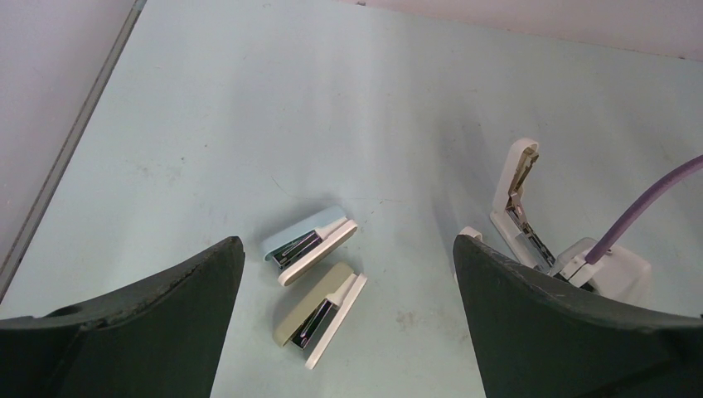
Question: What would you say the width of the stapler at 298,246 is? Answer in a sentence.
Answer: I'd put it at 4.8cm.

Question: How far off is the stapler at 298,246 from whoever took this picture? Tell me briefly.
Answer: 37.8cm, roughly.

Question: what length is the stapler at 298,246
Tell me briefly.
Answer: Somewhere around 9.1cm.

